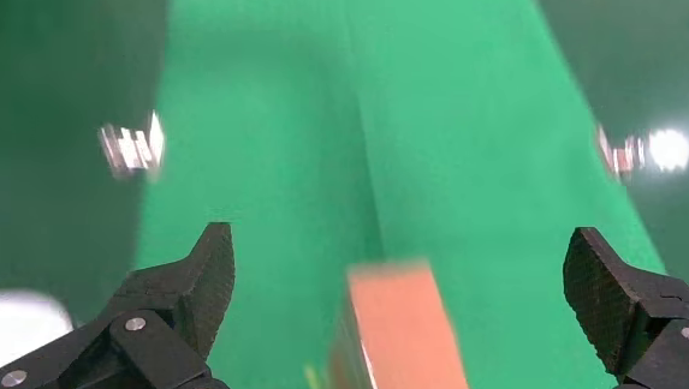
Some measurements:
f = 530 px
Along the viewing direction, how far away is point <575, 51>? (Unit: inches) 31.3 in.
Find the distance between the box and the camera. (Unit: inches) 11.1 in.
